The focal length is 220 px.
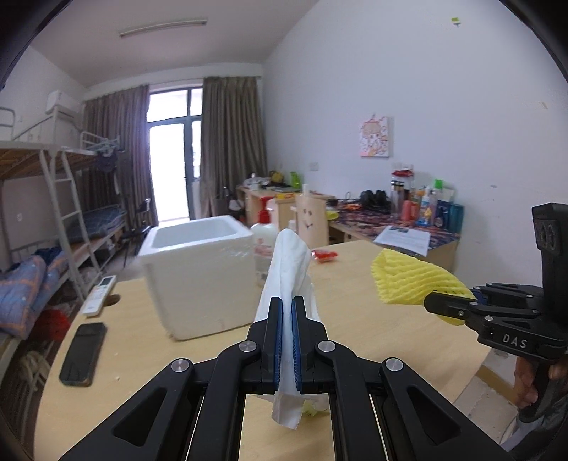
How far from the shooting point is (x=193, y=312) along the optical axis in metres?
0.306

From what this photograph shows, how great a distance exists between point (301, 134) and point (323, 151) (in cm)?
54.6

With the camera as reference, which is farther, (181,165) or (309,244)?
(181,165)

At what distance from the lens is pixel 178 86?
2.617m

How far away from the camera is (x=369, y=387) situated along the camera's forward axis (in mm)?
63

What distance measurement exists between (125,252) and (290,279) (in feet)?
11.184

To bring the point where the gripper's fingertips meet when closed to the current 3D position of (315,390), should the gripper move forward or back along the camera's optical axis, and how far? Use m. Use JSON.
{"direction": "back", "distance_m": 0.064}

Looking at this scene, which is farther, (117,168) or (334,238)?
(117,168)

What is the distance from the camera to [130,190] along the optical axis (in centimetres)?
277.7

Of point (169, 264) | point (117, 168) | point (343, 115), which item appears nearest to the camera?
point (169, 264)

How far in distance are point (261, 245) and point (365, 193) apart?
1.059 metres

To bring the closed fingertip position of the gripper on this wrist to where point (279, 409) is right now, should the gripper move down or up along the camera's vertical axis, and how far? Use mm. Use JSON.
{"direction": "down", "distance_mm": 48}

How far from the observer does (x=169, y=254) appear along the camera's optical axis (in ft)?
0.871

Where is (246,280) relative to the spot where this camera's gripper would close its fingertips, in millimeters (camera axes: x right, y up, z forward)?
(-61, -17, 204)

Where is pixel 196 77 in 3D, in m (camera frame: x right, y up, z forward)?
(-1.517, 2.872, 2.645)

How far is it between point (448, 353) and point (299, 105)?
2.703m

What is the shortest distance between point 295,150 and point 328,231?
5.971 ft

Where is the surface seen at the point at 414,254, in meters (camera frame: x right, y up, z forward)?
(0.442, -0.025, 0.663)

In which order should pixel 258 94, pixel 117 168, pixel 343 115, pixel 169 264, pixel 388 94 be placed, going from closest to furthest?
1. pixel 169 264
2. pixel 388 94
3. pixel 343 115
4. pixel 117 168
5. pixel 258 94

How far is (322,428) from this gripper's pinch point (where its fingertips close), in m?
0.181

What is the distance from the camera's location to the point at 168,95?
2.691 metres

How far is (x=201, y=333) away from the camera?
0.324 metres

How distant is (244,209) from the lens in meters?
3.018

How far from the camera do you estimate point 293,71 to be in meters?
2.130

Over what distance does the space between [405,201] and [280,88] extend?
2.636 m

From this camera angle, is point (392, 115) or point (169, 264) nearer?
point (169, 264)

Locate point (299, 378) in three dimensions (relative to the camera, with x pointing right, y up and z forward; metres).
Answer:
(0.005, -0.047, 0.069)
